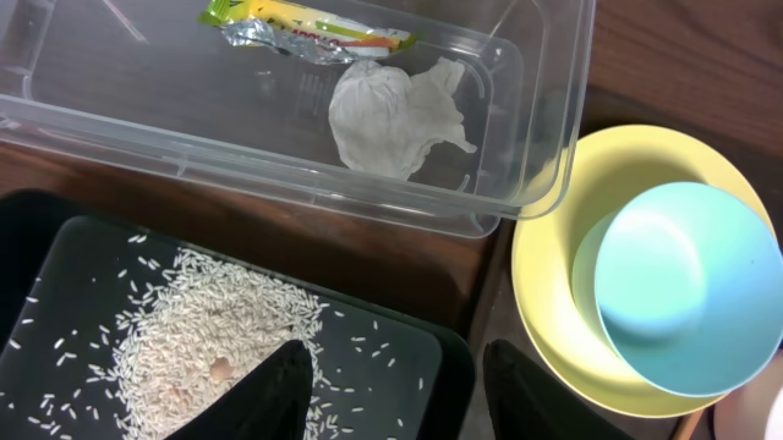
Could you tell me how far to the left or right the bowl @ 680,293 is from the fingers?
(A) left: 19.7cm (B) right: 19.7cm
B
